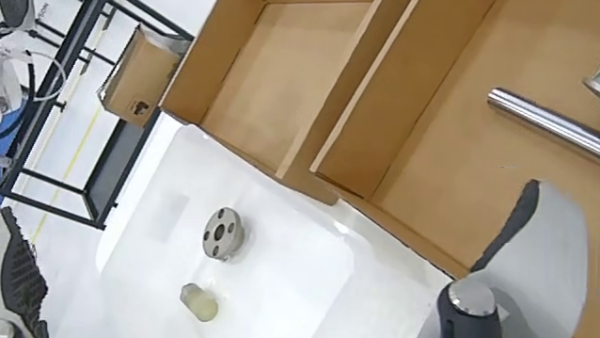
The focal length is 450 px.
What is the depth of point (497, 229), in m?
0.277
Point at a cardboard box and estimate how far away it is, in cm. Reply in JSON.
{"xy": [142, 73], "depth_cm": 145.7}
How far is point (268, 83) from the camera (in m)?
0.550
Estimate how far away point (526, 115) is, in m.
0.275
